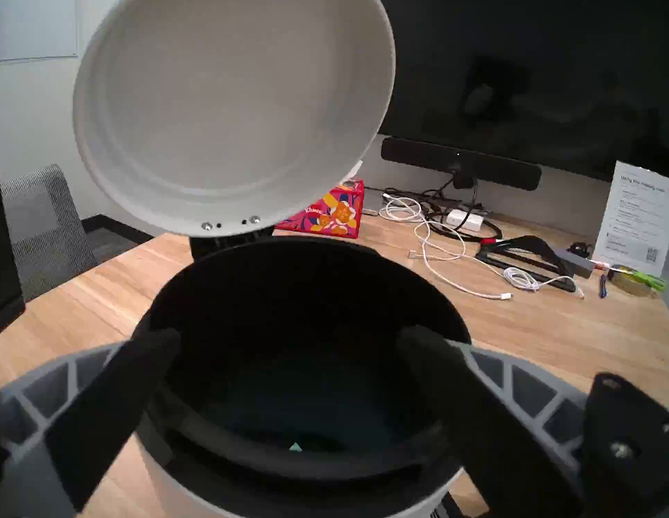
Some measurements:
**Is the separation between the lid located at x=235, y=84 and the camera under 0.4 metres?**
Yep

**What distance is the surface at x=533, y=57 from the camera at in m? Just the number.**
0.822

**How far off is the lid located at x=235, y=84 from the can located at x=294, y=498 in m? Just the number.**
0.203

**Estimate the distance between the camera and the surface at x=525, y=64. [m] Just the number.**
0.838

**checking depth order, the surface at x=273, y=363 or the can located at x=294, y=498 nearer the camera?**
can located at x=294, y=498

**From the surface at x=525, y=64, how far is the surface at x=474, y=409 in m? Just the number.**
1.056

